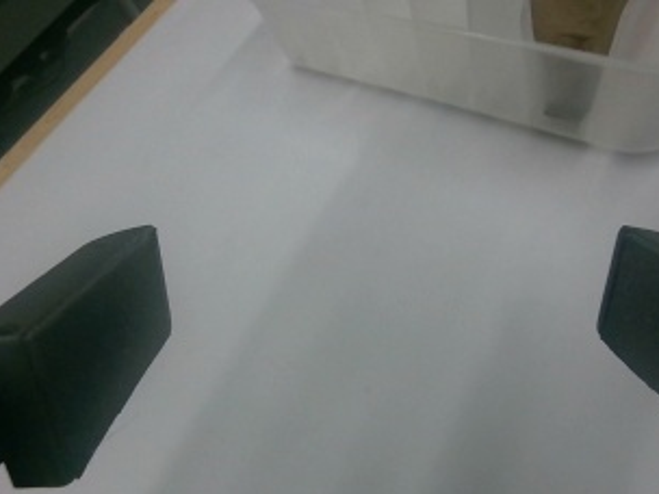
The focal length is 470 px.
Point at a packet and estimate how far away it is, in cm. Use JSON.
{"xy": [573, 20], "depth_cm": 15.9}
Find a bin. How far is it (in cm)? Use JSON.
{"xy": [588, 92], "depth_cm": 17.2}
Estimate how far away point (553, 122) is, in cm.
19.7
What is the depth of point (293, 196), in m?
0.236
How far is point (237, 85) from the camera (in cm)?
29.5
